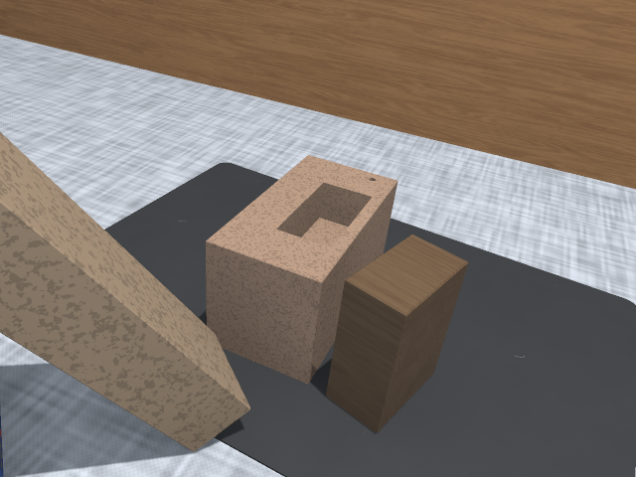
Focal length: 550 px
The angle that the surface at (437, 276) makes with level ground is 0°.
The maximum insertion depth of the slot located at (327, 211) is 2.6 cm.
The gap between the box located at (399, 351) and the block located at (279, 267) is 1.2 cm.
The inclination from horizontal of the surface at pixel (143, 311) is 58°.
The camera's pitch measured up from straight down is 57°.
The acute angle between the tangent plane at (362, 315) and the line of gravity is 0°.
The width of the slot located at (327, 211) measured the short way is 3.2 cm.
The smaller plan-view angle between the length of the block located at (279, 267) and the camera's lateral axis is 66°.
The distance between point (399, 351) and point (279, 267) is 6.9 cm.
